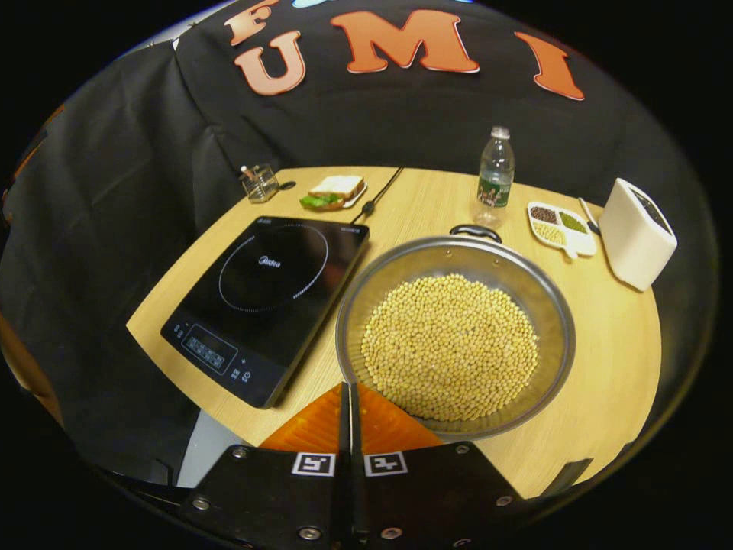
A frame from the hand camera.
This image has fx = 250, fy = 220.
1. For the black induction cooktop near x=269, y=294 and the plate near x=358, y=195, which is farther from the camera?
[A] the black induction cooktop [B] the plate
B
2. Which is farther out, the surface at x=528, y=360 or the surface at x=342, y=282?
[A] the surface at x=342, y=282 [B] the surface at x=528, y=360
A
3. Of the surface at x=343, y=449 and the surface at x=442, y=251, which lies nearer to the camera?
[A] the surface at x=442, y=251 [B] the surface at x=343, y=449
B
